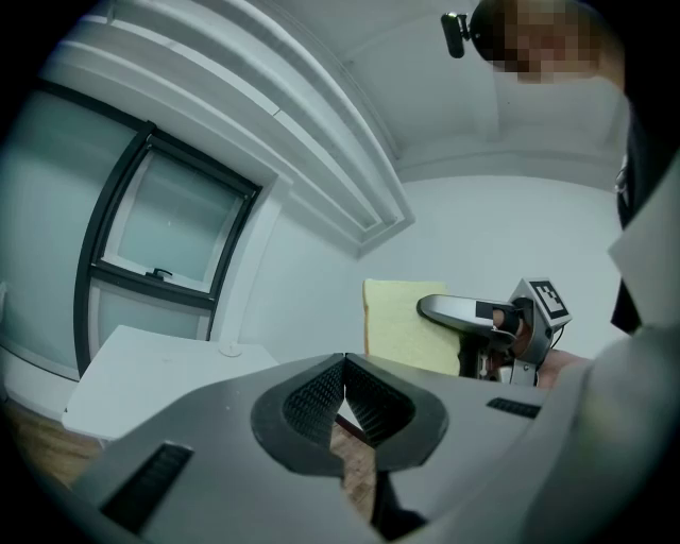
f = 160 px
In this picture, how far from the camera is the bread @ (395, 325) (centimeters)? 15.0 cm
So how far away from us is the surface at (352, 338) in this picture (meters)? 1.272 m
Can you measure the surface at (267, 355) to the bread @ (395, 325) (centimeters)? 90.6 cm
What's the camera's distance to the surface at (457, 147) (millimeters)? 1215 mm
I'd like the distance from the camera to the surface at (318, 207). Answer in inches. 45.4 in
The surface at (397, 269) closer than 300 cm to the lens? yes
